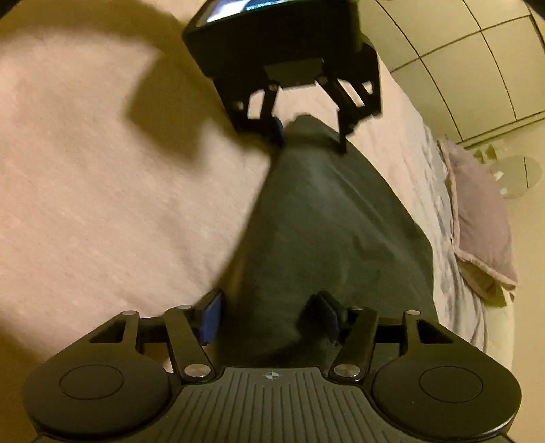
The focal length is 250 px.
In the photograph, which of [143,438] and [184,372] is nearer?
[143,438]

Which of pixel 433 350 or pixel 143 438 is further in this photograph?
pixel 433 350

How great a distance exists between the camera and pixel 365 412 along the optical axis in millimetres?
43

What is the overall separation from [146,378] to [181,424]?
0.02m

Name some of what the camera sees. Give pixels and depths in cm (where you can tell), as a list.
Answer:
- mauve pillow (477, 218): 66.8 cm
- bedspread (102, 170)
- garment (327, 222)

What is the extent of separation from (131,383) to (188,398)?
0.01m

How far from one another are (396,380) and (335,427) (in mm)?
22

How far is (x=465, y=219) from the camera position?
682 mm

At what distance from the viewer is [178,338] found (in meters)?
0.07

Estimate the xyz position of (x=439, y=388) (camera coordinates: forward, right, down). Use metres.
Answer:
(0.043, 0.042, 0.038)

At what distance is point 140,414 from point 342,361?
5.3cm

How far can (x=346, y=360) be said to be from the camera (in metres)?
0.06

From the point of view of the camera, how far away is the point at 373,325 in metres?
0.08

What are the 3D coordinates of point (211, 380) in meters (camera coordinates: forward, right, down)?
(0.056, -0.015, 0.037)

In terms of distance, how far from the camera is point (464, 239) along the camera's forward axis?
659mm

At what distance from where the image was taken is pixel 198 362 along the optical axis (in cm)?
6.1

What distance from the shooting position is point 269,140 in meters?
0.19
